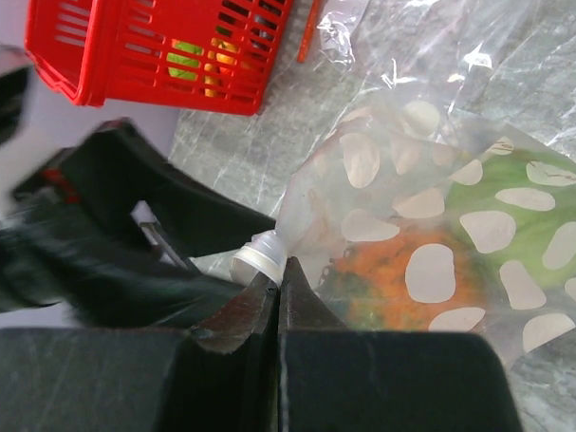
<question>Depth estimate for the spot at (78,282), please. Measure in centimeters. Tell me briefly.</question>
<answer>The depth of the spot at (78,282) is 16.8 cm.</answer>
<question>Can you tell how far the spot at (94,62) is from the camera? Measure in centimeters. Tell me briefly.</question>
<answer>The camera is separated from the spot at (94,62) by 35.4 cm.</answer>
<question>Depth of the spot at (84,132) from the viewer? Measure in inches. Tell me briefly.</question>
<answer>The range from the camera to the spot at (84,132) is 26.0 in.</answer>
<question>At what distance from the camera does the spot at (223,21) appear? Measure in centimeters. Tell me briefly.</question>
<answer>Seen from the camera, the spot at (223,21) lies at a depth of 43.9 cm.</answer>
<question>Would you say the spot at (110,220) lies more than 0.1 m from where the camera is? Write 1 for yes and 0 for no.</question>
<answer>1</answer>
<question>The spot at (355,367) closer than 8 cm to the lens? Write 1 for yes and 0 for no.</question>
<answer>1</answer>
